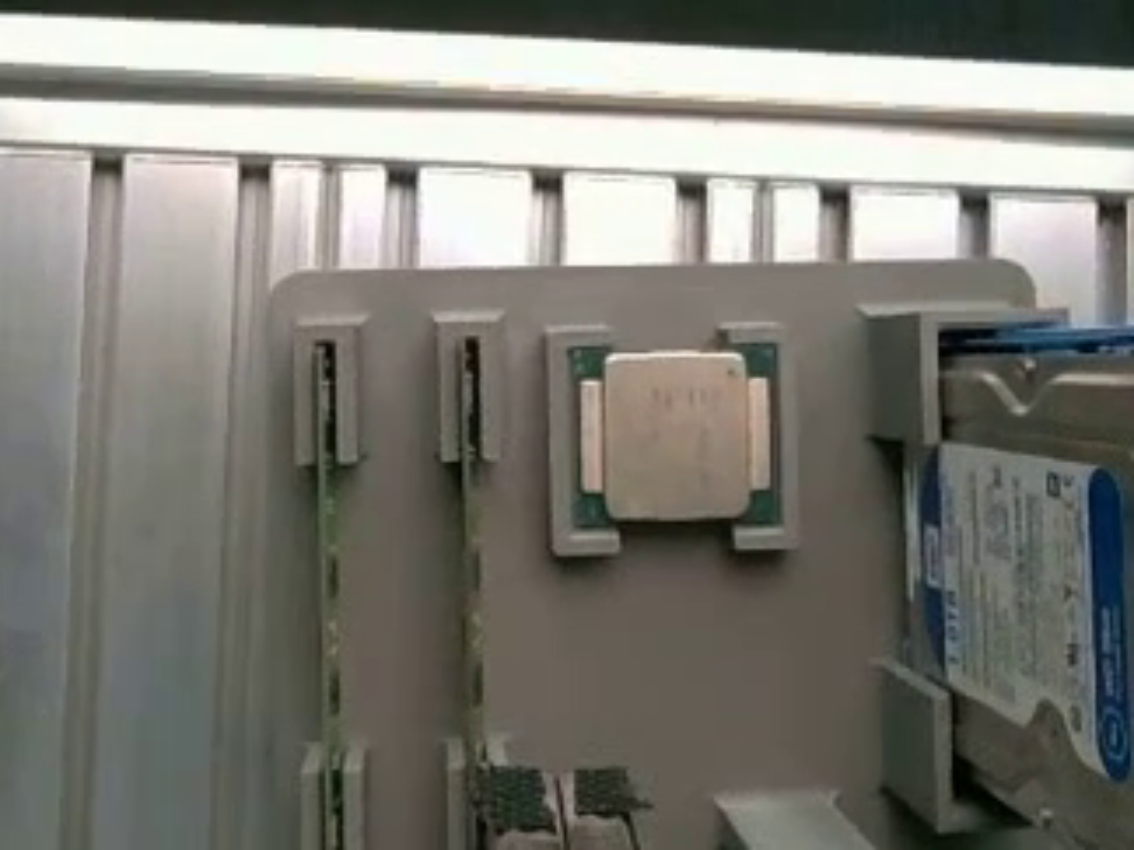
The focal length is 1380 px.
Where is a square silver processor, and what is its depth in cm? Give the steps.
Position in the image: (673, 442)
Edges: (677, 355), (677, 519)
Apparent span = 519 − 355 = 164 px
True span ≈ 4.2 cm
Depth = focal length × true span ÷ apparent span = 1380 × 4.2 ÷ 164 = 35.3 cm
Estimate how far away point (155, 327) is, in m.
0.37
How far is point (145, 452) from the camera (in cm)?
37.1
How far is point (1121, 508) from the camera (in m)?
0.25
